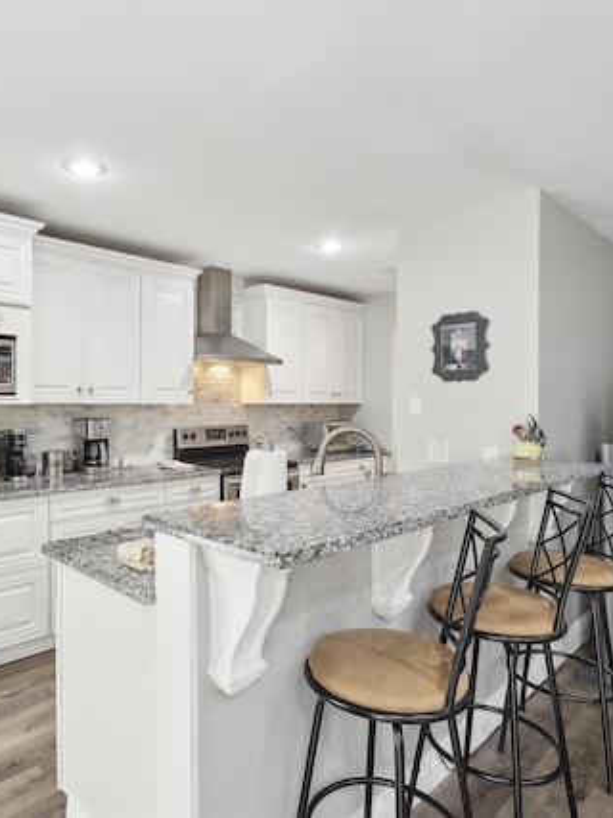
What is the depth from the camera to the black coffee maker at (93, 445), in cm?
385.0
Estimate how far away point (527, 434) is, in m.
2.571
